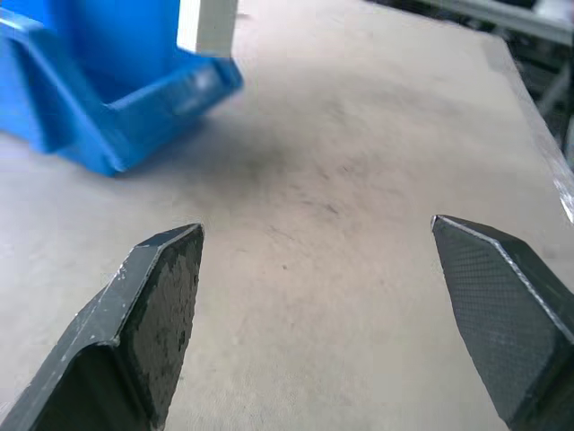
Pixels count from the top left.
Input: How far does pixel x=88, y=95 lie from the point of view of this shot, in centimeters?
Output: 15.7 centimeters.
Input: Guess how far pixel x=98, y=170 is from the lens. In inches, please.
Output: It's roughly 7.5 inches from the lens.
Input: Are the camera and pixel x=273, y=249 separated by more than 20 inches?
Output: No
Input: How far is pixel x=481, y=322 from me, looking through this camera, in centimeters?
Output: It's roughly 8.0 centimeters from the lens.
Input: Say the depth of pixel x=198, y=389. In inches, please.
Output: That's 5.1 inches.
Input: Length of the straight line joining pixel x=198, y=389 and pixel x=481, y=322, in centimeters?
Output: Somewhere around 9.9 centimeters.
